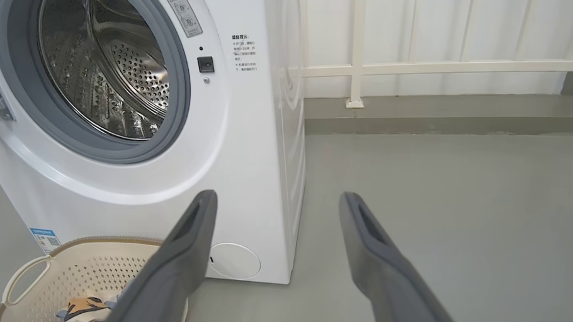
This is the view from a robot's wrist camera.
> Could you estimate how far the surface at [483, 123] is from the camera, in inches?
43.6in.
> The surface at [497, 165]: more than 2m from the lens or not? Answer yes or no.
no
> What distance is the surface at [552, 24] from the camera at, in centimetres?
The depth is 104.5cm.
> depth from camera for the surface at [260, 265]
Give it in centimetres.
Somewhere near 58.9cm.
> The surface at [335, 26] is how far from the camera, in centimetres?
I'd say 113.9cm.
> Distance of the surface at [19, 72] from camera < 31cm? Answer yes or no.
no
